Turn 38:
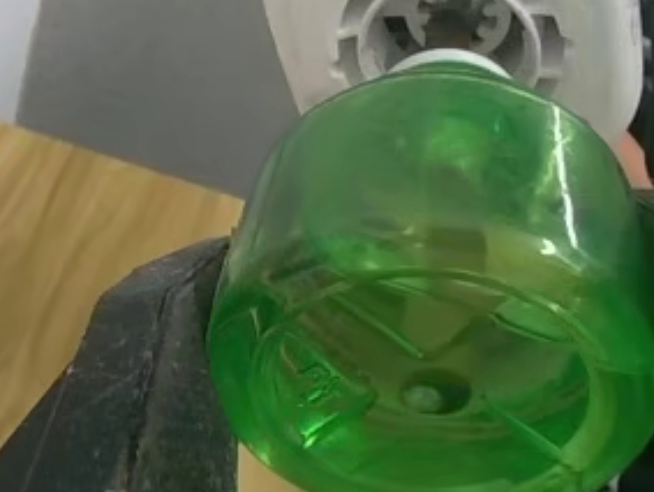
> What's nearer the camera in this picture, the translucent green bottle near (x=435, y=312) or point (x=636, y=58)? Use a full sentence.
Of the translucent green bottle near (x=435, y=312) and point (x=636, y=58), the one in front from the camera's view is the translucent green bottle near (x=435, y=312).
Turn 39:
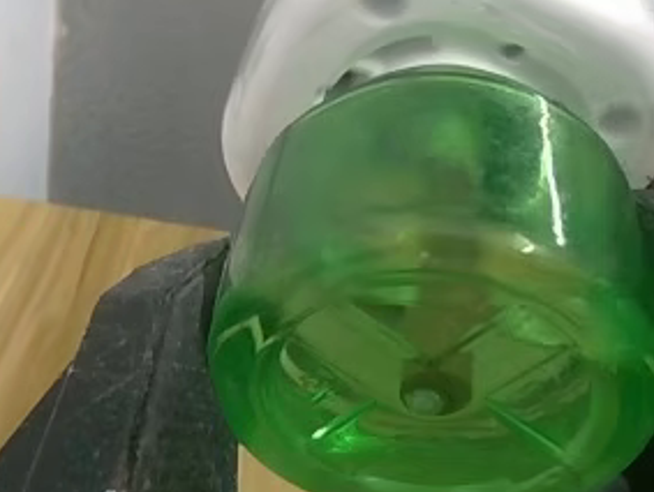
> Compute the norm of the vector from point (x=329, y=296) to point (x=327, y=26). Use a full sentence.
Measured in 3D, the distance from point (x=329, y=296) to point (x=327, y=26) is 4.2cm.
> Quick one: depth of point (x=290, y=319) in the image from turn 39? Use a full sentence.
The distance from the camera to point (x=290, y=319) in the image from turn 39 comes out to 8.5cm.
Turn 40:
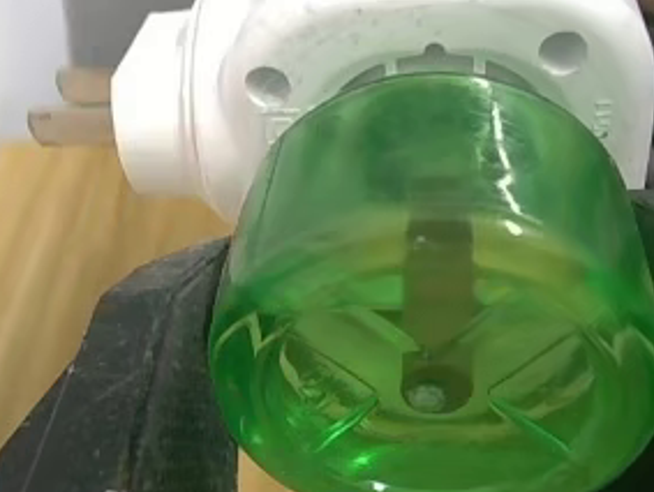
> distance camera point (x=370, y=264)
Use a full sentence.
The estimated depth of point (x=370, y=264) from the camera is 7.8cm.
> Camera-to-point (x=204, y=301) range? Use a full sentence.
From the look of it, point (x=204, y=301) is 9.5cm from the camera.
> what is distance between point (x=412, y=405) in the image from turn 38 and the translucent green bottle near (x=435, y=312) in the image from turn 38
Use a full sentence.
The vector from point (x=412, y=405) in the image from turn 38 to the translucent green bottle near (x=435, y=312) in the image from turn 38 has a length of 1.5cm.
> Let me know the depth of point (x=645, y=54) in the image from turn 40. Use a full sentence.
Looking through the camera, point (x=645, y=54) in the image from turn 40 is about 10.0cm away.
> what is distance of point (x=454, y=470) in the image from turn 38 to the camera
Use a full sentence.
From the lens, point (x=454, y=470) in the image from turn 38 is about 10.0cm away.
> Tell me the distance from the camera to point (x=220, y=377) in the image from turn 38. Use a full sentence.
Point (x=220, y=377) in the image from turn 38 is at a depth of 9.2cm.
